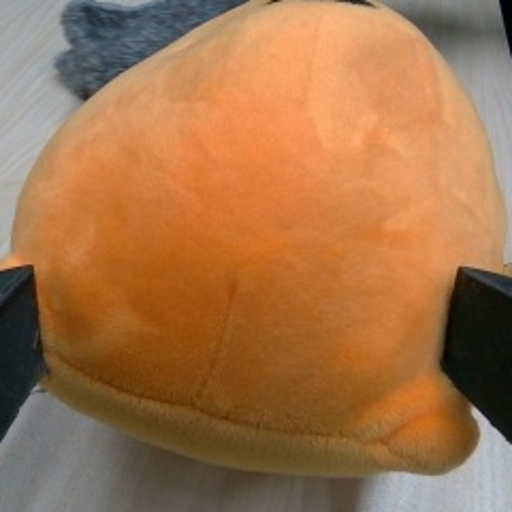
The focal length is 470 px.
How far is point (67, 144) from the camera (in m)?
0.09
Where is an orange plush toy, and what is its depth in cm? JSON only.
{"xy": [261, 214], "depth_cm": 8.1}
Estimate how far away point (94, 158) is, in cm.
8.9
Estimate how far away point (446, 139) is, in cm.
9.5
